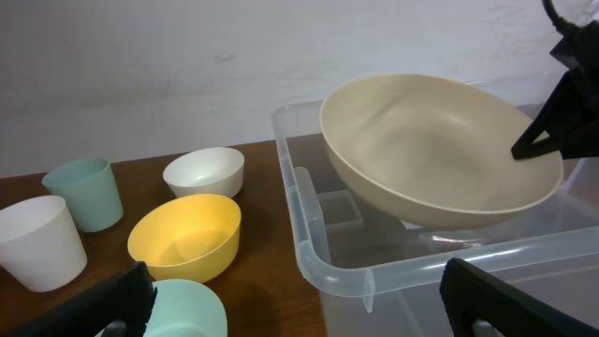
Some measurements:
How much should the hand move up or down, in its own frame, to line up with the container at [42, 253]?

down 5.4 inches

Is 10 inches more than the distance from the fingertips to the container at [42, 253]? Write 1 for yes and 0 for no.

0

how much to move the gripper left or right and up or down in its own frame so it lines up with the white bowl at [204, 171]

left 6.2 inches and down 5.9 inches

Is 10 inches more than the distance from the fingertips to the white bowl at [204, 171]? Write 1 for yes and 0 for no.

0

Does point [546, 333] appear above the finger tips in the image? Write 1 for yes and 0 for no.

0

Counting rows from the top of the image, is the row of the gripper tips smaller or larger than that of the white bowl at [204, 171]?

larger

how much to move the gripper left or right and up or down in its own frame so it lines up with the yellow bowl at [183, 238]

left 5.7 inches and down 6.6 inches

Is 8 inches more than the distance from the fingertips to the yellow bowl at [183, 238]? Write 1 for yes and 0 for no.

0

